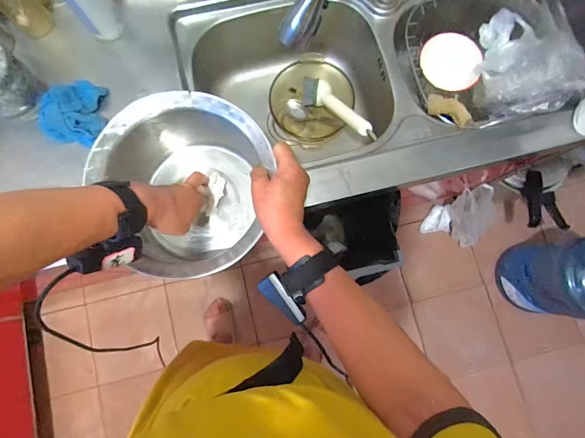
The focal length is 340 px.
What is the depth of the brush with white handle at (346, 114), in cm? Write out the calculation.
Edges: (302, 96), (376, 136)
Physical size ≈ 16.8 cm
Size in the image = √((376 − 302)² + (136 − 96)²) = 84 px
Depth = focal length × physical size / size in the image = 340 × 16.8 / 84 = 68.0 cm
